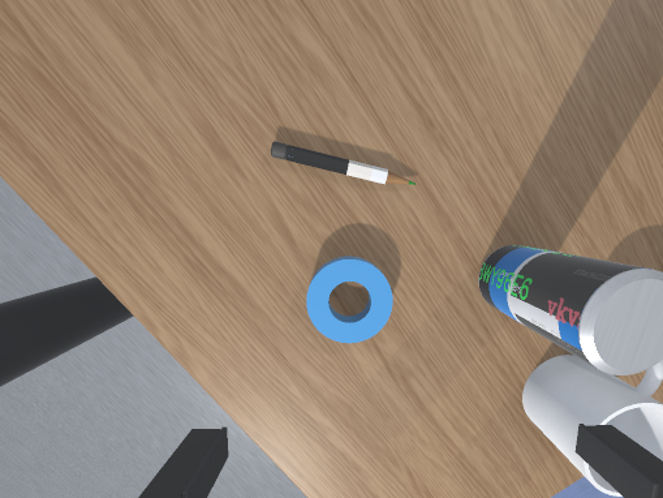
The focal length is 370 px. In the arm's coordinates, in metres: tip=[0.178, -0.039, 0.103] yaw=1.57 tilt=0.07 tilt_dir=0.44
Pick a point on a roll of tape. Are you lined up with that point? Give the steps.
Roll of tape: at (360, 321)
Where the gripper would land: (361, 300)
Offset right in the picture ≈ -0.002 m
Offset up in the picture ≈ -0.012 m
Picture right, in the arm's axes = (cos(yaw), sin(yaw)) = (cos(1.57), sin(1.57)) = (0.001, 1.000)
Picture up, in the arm's axes = (-sin(yaw), cos(yaw)) = (-1.000, 0.001)
Move = offset right · picture right + offset up · picture up = -0.002 · (0.001, 1.000) + (-0.012) · (-1.000, 0.001) = (0.012, -0.002) m
New position = tip + move = (0.178, -0.039) + (0.012, -0.002) = (0.190, -0.041) m
Length of the move = √(0.012² + (-0.002)²) = 0.012 m
Lined up (within 0.02 m)? 0.012 < 0.02, so yes
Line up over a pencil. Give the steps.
Pencil: at (336, 164)
Where the gripper would land: (361, 300)
Offset right in the picture ≈ -0.020 m
Offset up in the picture ≈ 0.100 m
Picture right, in the arm's axes = (cos(yaw), sin(yaw)) = (cos(1.57), sin(1.57)) = (0.001, 1.000)
Picture up, in the arm's axes = (-sin(yaw), cos(yaw)) = (-1.000, 0.001)
Move = offset right · picture right + offset up · picture up = -0.020 · (0.001, 1.000) + 0.100 · (-1.000, 0.001) = (-0.100, -0.020) m
New position = tip + move = (0.178, -0.039) + (-0.100, -0.020) = (0.078, -0.059) m
Length of the move = √((-0.100)² + (-0.020)²) = 0.102 m
Lined up before the move (within 0.02 m)? 0.102 ≥ 0.02, so no
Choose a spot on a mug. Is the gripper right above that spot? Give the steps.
Mug: at (597, 400)
Where the gripper would land: (361, 300)
Offset right in the picture ≈ 0.160 m
Offset up in the picture ≈ -0.057 m
Picture right, in the arm's axes = (cos(yaw), sin(yaw)) = (cos(1.57), sin(1.57)) = (0.001, 1.000)
Picture up, in the arm's axes = (-sin(yaw), cos(yaw)) = (-1.000, 0.001)
Move = offset right · picture right + offset up · picture up = 0.160 · (0.001, 1.000) + (-0.057) · (-1.000, 0.001) = (0.057, 0.160) m
New position = tip + move = (0.178, -0.039) + (0.057, 0.160) = (0.235, 0.121) m
Length of the move = √(0.057² + 0.160²) = 0.170 m
Lined up (within 0.02 m)? 0.170 ≥ 0.02, so no
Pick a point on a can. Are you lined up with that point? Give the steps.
Can: at (588, 305)
Where the gripper would land: (361, 300)
Offset right in the picture ≈ 0.095 m
Offset up in the picture ≈ 0.027 m
Picture right, in the arm's axes = (cos(yaw), sin(yaw)) = (cos(1.57), sin(1.57)) = (0.001, 1.000)
Picture up, in the arm's axes = (-sin(yaw), cos(yaw)) = (-1.000, 0.001)
Move = offset right · picture right + offset up · picture up = 0.095 · (0.001, 1.000) + 0.027 · (-1.000, 0.001) = (-0.027, 0.095) m
New position = tip + move = (0.178, -0.039) + (-0.027, 0.095) = (0.151, 0.056) m
Length of the move = √((-0.027)² + 0.095²) = 0.099 m
Lined up (within 0.02 m)? 0.099 ≥ 0.02, so no
